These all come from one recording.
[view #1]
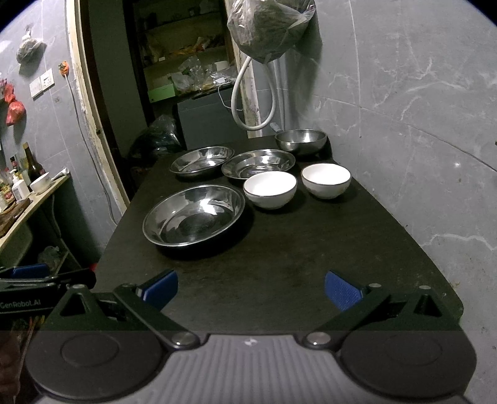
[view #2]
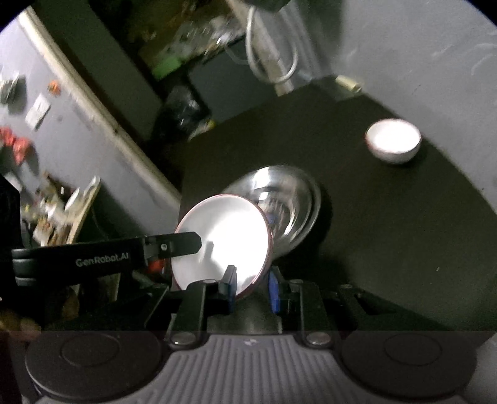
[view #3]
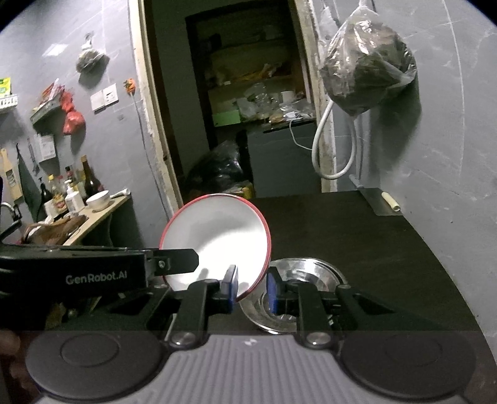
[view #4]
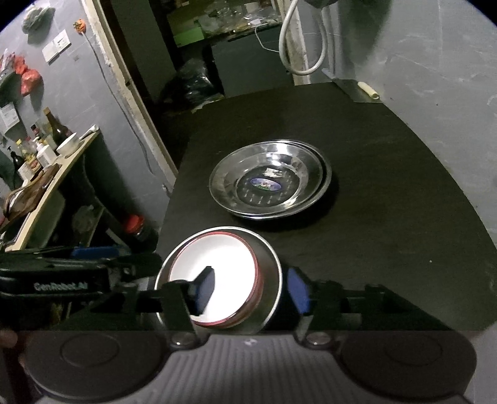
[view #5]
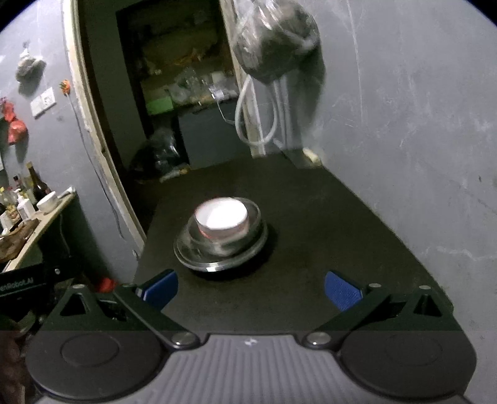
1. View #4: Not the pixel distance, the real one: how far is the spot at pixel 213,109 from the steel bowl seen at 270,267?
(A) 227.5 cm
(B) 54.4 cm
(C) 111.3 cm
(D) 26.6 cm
(B) 54.4 cm
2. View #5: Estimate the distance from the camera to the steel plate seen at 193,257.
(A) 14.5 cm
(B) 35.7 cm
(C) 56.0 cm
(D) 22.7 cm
(B) 35.7 cm
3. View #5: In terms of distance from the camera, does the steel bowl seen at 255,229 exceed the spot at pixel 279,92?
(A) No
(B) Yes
(A) No
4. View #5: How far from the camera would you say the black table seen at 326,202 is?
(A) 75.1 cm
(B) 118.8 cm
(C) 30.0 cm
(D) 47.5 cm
(D) 47.5 cm
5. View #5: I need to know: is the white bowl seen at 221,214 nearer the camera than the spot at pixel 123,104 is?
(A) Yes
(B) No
(A) Yes
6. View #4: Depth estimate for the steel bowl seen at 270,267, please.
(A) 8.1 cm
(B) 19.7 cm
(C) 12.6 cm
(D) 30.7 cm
(B) 19.7 cm
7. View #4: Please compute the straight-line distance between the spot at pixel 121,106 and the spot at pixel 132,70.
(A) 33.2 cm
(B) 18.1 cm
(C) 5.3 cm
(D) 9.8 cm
(B) 18.1 cm
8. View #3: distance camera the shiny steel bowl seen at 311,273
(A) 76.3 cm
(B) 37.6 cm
(B) 37.6 cm
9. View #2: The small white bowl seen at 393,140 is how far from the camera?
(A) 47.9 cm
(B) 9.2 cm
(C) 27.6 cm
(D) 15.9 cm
(C) 27.6 cm
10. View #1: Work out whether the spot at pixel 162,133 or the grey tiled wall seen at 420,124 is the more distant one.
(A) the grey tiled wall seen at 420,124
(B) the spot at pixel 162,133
(B) the spot at pixel 162,133
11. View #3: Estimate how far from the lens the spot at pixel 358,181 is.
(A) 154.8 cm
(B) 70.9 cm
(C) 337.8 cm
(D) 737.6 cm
(B) 70.9 cm
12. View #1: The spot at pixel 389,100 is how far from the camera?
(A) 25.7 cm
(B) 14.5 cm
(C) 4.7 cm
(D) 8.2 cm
(A) 25.7 cm
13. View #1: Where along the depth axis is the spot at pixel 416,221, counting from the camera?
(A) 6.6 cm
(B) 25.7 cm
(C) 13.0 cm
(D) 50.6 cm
(B) 25.7 cm
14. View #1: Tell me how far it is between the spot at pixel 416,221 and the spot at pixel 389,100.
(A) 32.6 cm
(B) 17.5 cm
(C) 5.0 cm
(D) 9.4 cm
(B) 17.5 cm
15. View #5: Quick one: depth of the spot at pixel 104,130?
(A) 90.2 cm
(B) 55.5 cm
(A) 90.2 cm
